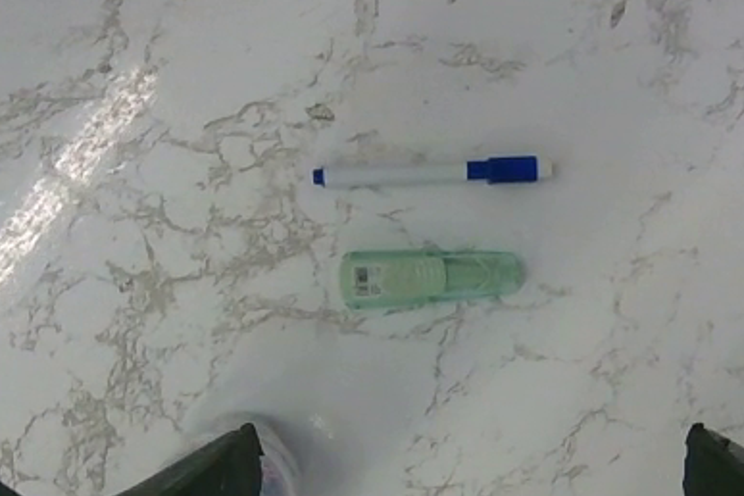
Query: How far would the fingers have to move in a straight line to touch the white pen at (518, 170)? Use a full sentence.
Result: Distance from the claw tips to the white pen is estimated at 9.0in.
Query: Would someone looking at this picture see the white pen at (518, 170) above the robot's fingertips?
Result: Yes.
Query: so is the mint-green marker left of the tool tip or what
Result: Yes
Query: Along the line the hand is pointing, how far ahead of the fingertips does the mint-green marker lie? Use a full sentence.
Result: The mint-green marker lies ahead of the gripper tips, along the gripper axis, by 6.7in.
